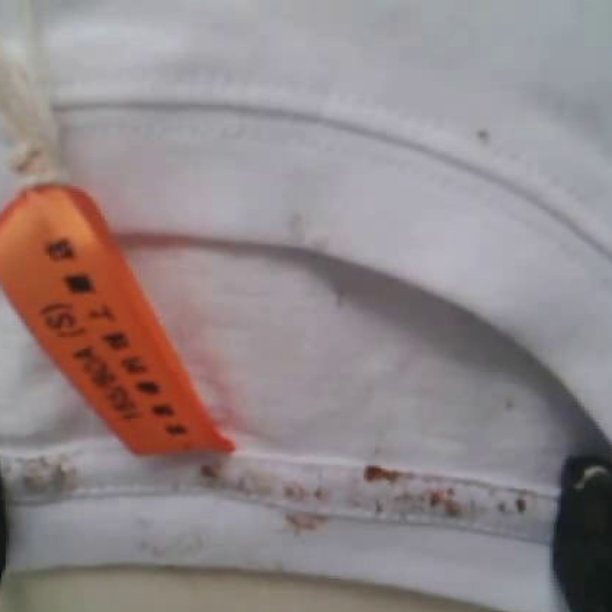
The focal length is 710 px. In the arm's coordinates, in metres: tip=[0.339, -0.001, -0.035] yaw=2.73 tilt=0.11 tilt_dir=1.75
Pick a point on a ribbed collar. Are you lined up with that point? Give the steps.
Ribbed collar: pixel (399, 191)
Where the gripper would land: (289, 507)
Error right in the picture ≈ 0.011 m
Error up in the picture ≈ 0.057 m
Picture right, in the arm's axes = (cos(yaw), sin(yaw)) = (cos(2.73), sin(2.73)) = (-0.916, 0.400)
Picture up, in the arm's axes = (-sin(yaw), cos(yaw)) = (-0.400, -0.916)
Move = error right × picture right + error up × picture up = 0.011 × (-0.916, 0.400) + 0.057 × (-0.400, -0.916) = (-0.033, -0.048) m
Goal = tip + move = (0.339, -0.001) + (-0.033, -0.048) = (0.306, -0.049) m
Distance to move = √((-0.033)² + (-0.048)²) = 0.058 m
Lined up (within 0.02 m)? 0.058 ≥ 0.02, so no
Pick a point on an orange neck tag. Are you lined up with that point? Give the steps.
Orange neck tag: pixel (101, 327)
Where the gripper would land: (289, 507)
Error right in the picture ≈ -0.025 m
Error up in the picture ≈ 0.042 m
Picture right, in the arm's axes = (cos(yaw), sin(yaw)) = (cos(2.73), sin(2.73)) = (-0.916, 0.400)
Picture up, in the arm's axes = (-sin(yaw), cos(yaw)) = (-0.400, -0.916)
Move = error right × picture right + error up × picture up = -0.025 × (-0.916, 0.400) + 0.042 × (-0.400, -0.916) = (0.006, -0.048) m
Goal = tip + move = (0.339, -0.001) + (0.006, -0.048) = (0.345, -0.049) m
Distance to move = √(0.006² + (-0.048)²) = 0.048 m
Lined up (within 0.02 m)? 0.048 ≥ 0.02, so no
